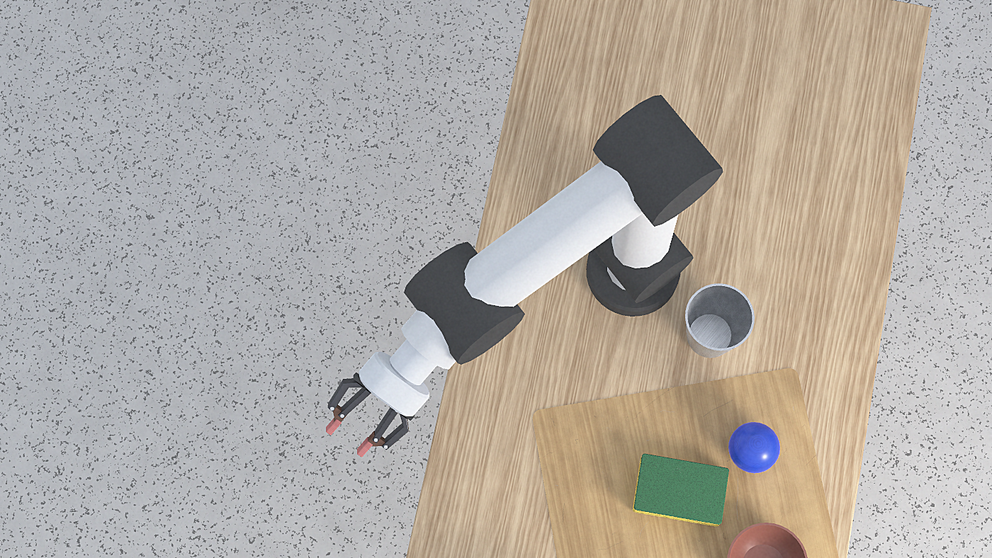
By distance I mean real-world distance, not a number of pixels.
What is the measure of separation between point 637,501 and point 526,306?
30.6 cm

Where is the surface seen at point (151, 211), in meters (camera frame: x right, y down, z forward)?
(-0.615, -0.121, 2.919)

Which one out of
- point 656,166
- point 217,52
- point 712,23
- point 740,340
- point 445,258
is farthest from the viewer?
point 217,52

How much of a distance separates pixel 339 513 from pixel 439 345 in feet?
3.25

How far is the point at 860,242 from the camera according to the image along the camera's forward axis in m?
2.25

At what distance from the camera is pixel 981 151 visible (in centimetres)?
294.4

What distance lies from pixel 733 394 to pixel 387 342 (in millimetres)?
838

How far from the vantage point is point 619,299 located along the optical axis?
7.186 ft

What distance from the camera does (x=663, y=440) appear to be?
7.135 ft

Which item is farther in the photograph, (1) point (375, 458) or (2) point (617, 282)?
(1) point (375, 458)

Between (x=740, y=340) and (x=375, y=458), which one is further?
(x=375, y=458)

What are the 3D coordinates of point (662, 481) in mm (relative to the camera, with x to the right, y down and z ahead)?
(217, 265, 2131)

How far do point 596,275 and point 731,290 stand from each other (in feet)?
0.61

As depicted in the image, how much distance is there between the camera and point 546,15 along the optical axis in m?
2.34

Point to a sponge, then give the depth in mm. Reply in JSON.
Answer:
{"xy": [681, 490], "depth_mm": 2128}

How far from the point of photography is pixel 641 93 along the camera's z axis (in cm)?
230.4

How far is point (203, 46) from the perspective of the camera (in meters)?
3.00

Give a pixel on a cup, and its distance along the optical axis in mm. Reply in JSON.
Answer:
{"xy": [718, 319], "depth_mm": 2215}

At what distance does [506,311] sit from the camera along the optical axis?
1.85 meters
